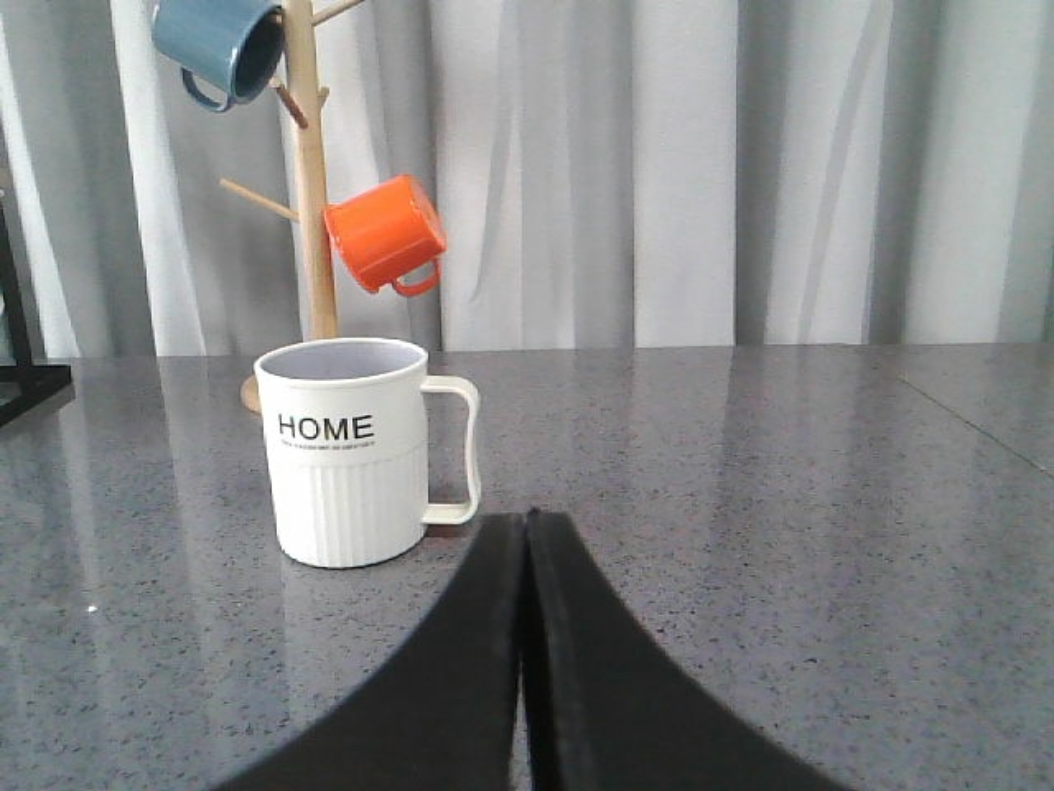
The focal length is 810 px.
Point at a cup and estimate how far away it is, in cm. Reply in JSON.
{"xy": [349, 454], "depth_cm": 37.4}
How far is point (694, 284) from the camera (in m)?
0.755
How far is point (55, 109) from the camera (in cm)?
70.9
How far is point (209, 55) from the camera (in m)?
0.562
